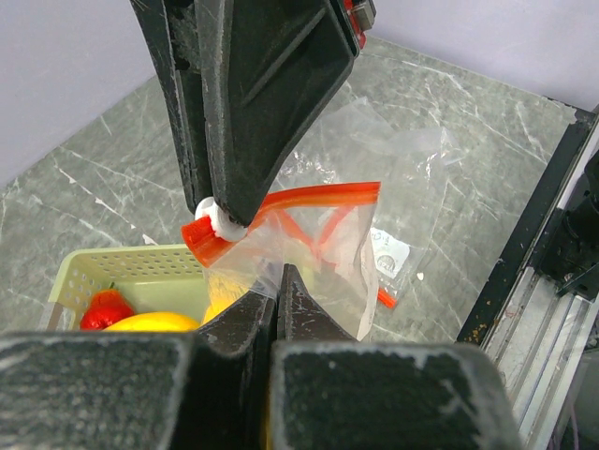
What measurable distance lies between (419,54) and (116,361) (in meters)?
0.813

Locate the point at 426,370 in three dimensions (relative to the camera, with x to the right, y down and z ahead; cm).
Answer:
(1.1, 1.3, 3.3)

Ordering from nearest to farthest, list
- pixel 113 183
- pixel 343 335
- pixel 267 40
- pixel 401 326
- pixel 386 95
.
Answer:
pixel 343 335 → pixel 267 40 → pixel 401 326 → pixel 113 183 → pixel 386 95

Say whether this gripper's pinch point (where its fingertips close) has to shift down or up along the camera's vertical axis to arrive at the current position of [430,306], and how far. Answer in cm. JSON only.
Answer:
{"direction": "down", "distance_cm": 7.9}

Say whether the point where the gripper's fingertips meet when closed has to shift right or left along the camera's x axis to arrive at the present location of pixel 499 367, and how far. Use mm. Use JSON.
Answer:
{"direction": "right", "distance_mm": 228}

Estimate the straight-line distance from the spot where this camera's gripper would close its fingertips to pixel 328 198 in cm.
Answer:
3.3

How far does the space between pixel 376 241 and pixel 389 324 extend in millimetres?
114

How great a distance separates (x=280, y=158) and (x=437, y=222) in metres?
0.444

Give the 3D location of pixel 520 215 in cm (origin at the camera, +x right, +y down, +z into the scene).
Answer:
(31.7, -1.8, 51.8)

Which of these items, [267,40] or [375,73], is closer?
[267,40]

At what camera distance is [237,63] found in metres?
0.104

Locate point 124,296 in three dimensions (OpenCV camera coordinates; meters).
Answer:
(-0.231, 0.091, 0.482)

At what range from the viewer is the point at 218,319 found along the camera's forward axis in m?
0.092

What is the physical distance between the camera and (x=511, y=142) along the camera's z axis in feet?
1.931

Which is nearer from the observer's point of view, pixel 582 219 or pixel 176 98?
pixel 176 98

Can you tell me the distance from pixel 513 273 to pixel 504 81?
425 millimetres

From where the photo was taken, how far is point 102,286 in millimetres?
476

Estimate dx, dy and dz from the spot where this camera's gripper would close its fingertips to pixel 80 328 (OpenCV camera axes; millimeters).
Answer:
(-258, 100, 278)

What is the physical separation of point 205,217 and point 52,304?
38.4cm

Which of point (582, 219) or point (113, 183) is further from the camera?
point (113, 183)

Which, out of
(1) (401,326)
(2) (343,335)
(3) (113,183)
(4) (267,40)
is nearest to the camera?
(2) (343,335)

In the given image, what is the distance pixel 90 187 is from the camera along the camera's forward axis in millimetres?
591

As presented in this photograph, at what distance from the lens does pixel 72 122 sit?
2.133ft

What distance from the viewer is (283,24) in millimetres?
119

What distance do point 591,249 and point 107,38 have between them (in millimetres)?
802

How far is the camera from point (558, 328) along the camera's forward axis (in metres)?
0.432

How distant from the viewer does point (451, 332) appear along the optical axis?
0.440 metres
